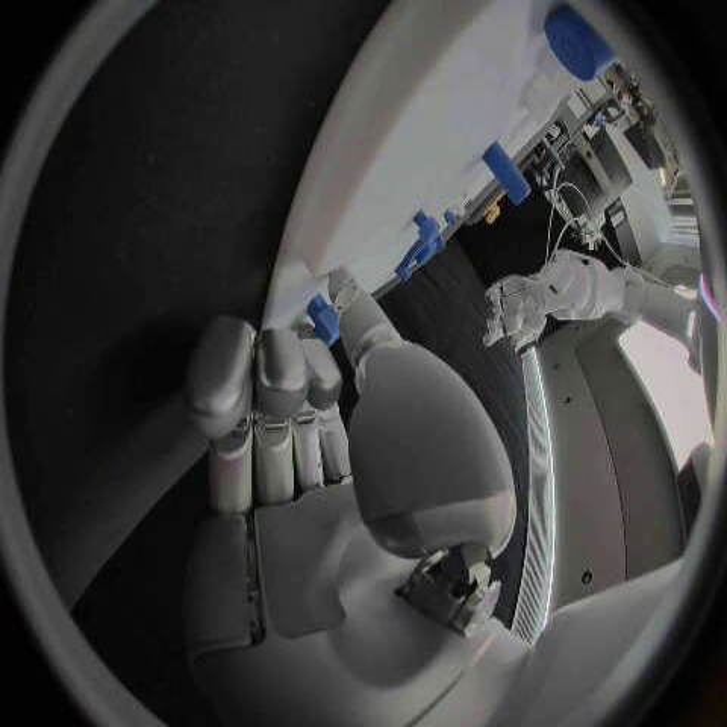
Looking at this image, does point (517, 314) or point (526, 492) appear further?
point (526, 492)

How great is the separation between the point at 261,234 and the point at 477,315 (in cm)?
199.9

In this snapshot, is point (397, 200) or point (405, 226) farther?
point (405, 226)

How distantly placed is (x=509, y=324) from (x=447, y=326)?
0.94 m

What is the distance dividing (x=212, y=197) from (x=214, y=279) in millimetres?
29

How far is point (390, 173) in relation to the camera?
0.183ft

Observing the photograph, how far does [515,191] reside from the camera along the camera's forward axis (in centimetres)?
9.1

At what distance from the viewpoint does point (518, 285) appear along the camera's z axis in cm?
30.4

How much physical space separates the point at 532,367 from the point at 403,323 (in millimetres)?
2349

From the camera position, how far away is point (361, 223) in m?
0.07

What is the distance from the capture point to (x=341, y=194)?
55 mm

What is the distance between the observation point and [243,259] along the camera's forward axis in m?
0.07

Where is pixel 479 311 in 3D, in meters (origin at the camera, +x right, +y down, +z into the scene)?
(1.175, -0.403, 1.761)

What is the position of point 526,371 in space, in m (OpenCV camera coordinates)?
(2.168, 0.093, 2.114)

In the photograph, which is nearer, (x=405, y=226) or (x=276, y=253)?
(x=276, y=253)

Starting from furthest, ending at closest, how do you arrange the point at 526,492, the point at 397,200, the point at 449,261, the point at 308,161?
1. the point at 449,261
2. the point at 526,492
3. the point at 397,200
4. the point at 308,161

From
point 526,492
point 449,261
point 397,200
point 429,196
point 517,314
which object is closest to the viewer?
point 397,200

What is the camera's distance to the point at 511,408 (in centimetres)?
136.1

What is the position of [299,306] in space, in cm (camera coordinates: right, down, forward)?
(-3.7, -2.8, 12.4)

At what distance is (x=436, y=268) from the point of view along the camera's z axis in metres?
1.52

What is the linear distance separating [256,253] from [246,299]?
0.02 meters

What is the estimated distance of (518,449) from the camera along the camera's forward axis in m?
1.19

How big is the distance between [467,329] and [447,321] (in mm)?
282
